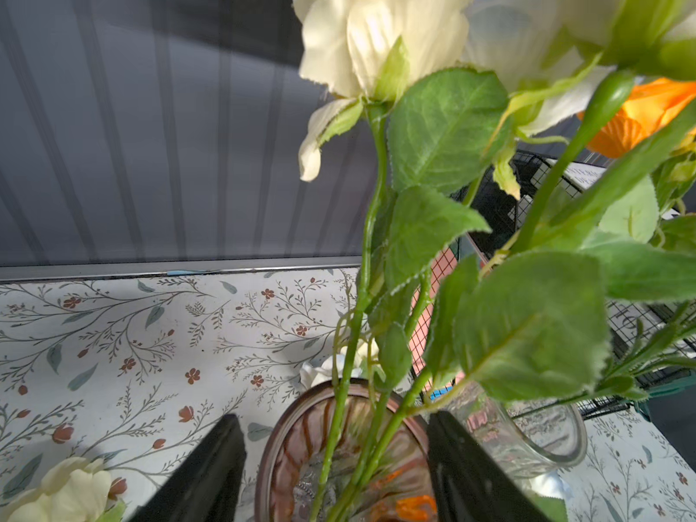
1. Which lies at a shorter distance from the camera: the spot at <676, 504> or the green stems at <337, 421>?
the green stems at <337, 421>
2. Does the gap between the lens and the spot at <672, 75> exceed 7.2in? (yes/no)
no
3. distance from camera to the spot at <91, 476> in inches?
around 9.1in
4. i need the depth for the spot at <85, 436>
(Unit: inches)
around 10.6in
